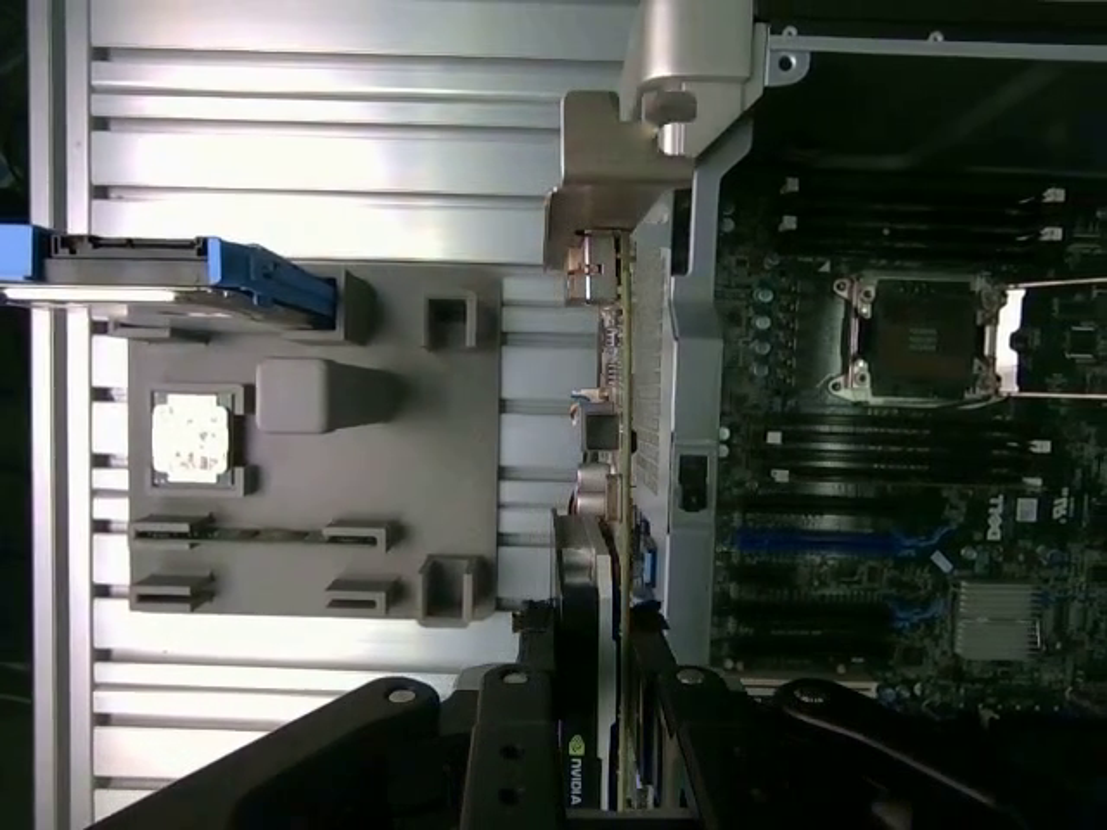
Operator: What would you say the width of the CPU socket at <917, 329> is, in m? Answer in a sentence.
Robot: The estimated width of the CPU socket at <917, 329> is 0.085 m.
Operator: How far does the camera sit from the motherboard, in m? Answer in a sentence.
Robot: The motherboard has a depth from the camera of 0.385 m.
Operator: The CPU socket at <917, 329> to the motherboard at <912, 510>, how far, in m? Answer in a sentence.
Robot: A string stretched from the CPU socket at <917, 329> to the motherboard at <912, 510> would measure 0.103 m.
